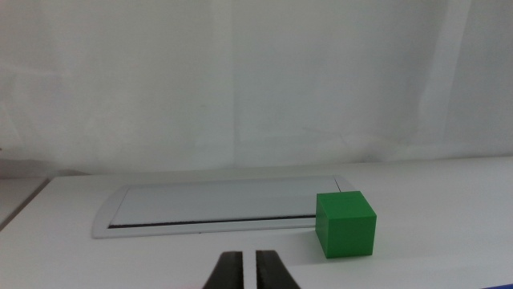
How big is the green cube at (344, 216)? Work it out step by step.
Real size ≈ 6.5 cm
Edge pixels: (343, 192), (348, 256)
Apparent size = √((348 − 343)² + (256 − 192)²) = 64 px
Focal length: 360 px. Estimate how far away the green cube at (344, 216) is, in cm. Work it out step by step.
Distance = focal length × real size ÷ apparent size = 360 × 6.5 ÷ 64 = 36.6 cm
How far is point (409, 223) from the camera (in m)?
0.43
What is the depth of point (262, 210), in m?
0.46
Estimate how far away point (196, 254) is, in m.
0.38
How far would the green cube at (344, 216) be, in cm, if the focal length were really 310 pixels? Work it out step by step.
Distance = focal length × real size ÷ apparent size = 310 × 6.5 ÷ 64 = 31.5 cm
